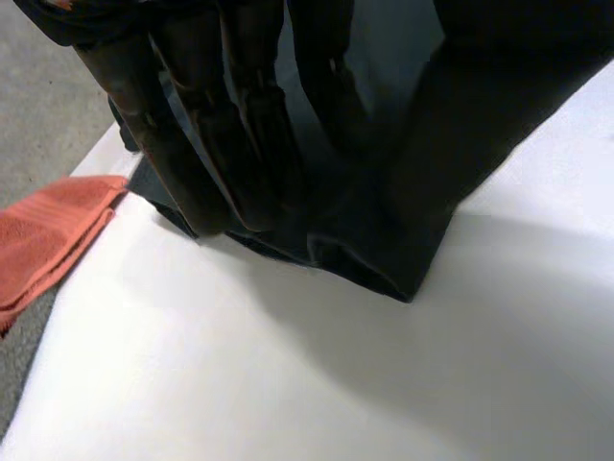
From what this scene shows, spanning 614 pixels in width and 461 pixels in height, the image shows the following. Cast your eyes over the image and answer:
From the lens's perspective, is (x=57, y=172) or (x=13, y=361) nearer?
(x=13, y=361)

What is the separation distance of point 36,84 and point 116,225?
1.088ft

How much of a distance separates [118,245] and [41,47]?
37.9 cm

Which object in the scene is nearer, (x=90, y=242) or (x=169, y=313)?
(x=169, y=313)

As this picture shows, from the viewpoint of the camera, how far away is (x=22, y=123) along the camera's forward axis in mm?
491

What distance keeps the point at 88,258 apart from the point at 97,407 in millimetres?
136

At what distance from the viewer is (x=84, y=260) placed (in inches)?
11.78

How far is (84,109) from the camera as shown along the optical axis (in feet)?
1.748

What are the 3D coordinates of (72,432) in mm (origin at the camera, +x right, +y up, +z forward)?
(-126, -106, 200)

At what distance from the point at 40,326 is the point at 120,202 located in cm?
11.5

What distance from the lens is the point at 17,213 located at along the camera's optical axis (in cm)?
37.0

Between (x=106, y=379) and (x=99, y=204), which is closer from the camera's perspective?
(x=106, y=379)

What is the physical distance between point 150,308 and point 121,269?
0.058 m

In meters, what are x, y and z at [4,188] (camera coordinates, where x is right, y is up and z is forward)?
(-0.401, 0.059, 0.493)

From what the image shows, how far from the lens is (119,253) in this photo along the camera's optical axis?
280 millimetres

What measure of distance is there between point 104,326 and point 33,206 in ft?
0.686

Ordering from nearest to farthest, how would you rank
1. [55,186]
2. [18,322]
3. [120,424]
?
[120,424], [18,322], [55,186]

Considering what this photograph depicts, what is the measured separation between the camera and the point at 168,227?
26.7 cm

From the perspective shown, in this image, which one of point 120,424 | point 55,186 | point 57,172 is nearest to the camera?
point 120,424

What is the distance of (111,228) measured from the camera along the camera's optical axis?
12.13 inches

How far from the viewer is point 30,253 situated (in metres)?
0.321

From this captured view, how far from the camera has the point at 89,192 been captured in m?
0.342

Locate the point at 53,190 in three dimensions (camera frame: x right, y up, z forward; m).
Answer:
(-0.251, 0.042, 0.368)
